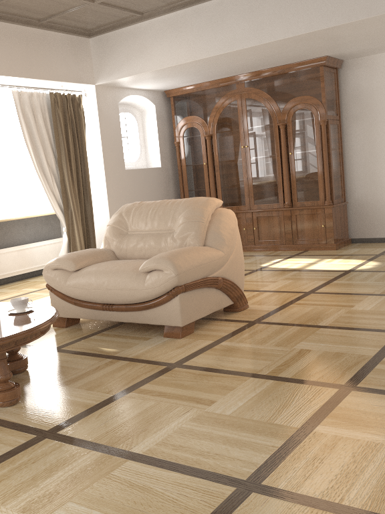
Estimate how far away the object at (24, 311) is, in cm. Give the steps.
Opposite edges: (8, 313), (33, 309)
Actual size ≈ 14.9 cm
Size in pixels = sqrt((33 - 8)^2 + (313 - 309)^2) = 25 px
Focal length ≈ 590 px
Distance from the camera = focal length * actual size / size in pixels = 590 * 14.9 / 25 = 351.6 cm
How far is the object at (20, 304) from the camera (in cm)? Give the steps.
Opposite edges: (10, 300), (28, 300)
Actual size ≈ 10.6 cm
Size in pixels = 28 - 10 = 18 px
Distance from the camera = focal length * actual size / size in pixels = 590 * 10.6 / 18 = 347.4 cm
